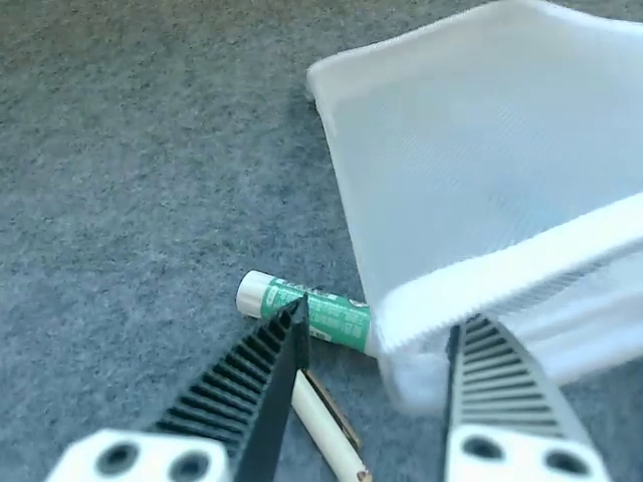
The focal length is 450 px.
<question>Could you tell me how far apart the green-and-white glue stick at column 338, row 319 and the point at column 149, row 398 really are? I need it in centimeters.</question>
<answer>9.1 centimetres.</answer>
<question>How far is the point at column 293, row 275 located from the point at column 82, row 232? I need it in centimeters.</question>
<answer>12.8 centimetres.</answer>
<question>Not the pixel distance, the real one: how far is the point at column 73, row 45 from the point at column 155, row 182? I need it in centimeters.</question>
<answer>18.2 centimetres.</answer>
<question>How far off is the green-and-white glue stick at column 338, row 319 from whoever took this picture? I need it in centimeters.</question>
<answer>18.8 centimetres.</answer>
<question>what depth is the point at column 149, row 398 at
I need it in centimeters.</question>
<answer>20.1 centimetres.</answer>
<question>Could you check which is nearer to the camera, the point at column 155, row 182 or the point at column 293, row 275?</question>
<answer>The point at column 293, row 275.</answer>
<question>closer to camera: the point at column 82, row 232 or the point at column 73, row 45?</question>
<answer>The point at column 82, row 232.</answer>
